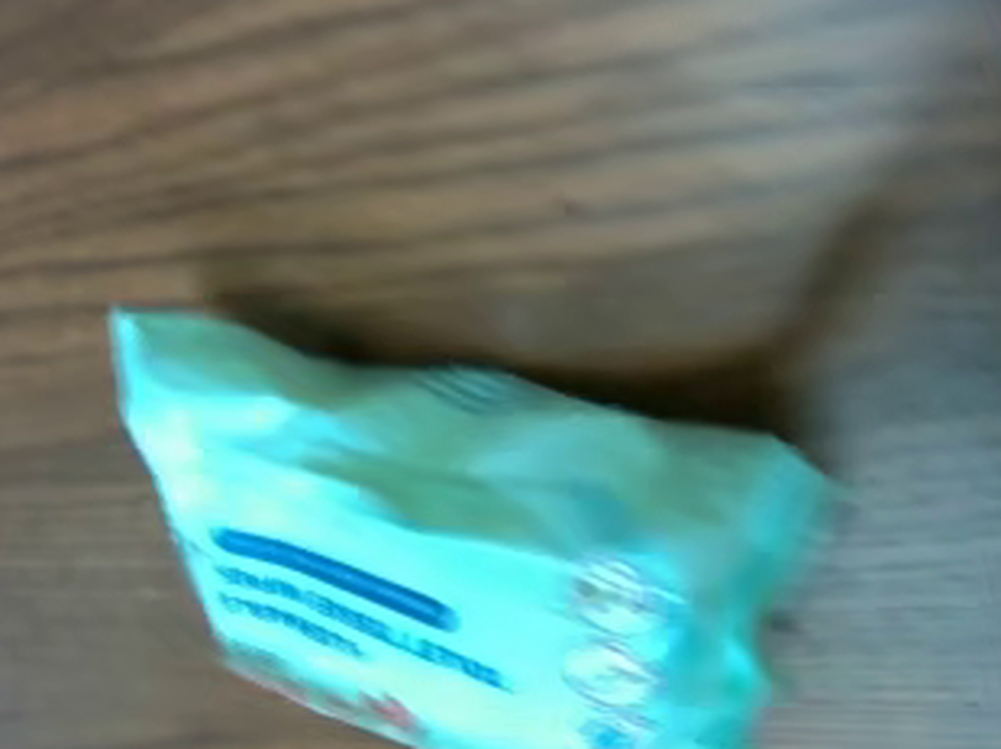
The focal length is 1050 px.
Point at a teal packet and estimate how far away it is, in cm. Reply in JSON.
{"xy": [495, 556], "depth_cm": 15.1}
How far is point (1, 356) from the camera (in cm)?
23.6
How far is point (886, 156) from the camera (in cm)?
14.2
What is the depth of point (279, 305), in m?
0.197
